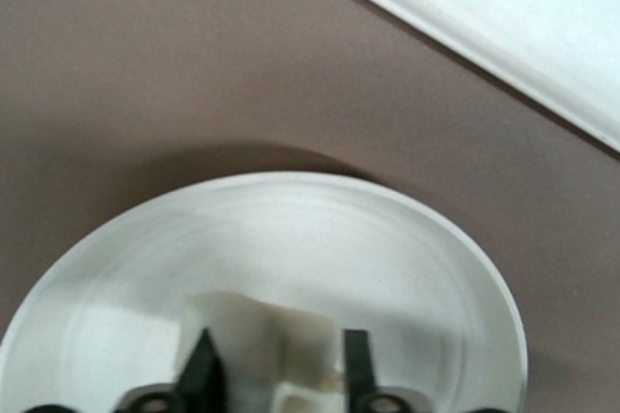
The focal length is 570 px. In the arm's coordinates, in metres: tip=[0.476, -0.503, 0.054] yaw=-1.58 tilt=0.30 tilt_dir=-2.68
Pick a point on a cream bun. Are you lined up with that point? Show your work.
Cream bun: pixel (284, 400)
Where the gripper would land: (283, 384)
Error right in the image ≈ 0.000 m
Error up in the image ≈ 0.015 m, ignoring height (the point only appears below the landing spot because of the viewpoint)
Image right, in the arm's axes = (cos(yaw), sin(yaw)) = (cos(-1.58), sin(-1.58)) = (-0.009, -1.000)
Image up, in the arm's axes = (-sin(yaw), cos(yaw)) = (1.000, -0.009)
Move = error right × image right + error up × image up = 0.000 × (-0.009, -1.000) + 0.015 × (1.000, -0.009) = (0.015, 0.000) m
Goal = tip + move = (0.476, -0.503) + (0.015, 0.000) = (0.491, -0.503) m
Distance to move = √(0.015² + 0.000²) = 0.015 m
Lined up (within 0.02 m)? 0.015 < 0.02, so yes
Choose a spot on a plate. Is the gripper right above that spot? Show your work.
Plate: pixel (285, 251)
Where the gripper would land: (283, 384)
Error right in the image ≈ 0.006 m
Error up in the image ≈ 0.017 m
Image right, in the arm's axes = (cos(yaw), sin(yaw)) = (cos(-1.58), sin(-1.58)) = (-0.009, -1.000)
Image up, in the arm's axes = (-sin(yaw), cos(yaw)) = (1.000, -0.009)
Move = error right × image right + error up × image up = 0.006 × (-0.009, -1.000) + 0.017 × (1.000, -0.009) = (0.017, -0.006) m
Goal = tip + move = (0.476, -0.503) + (0.017, -0.006) = (0.493, -0.509) m
Distance to move = √(0.017² + (-0.006)²) = 0.018 m
Lined up (within 0.02 m)? 0.018 < 0.02, so yes
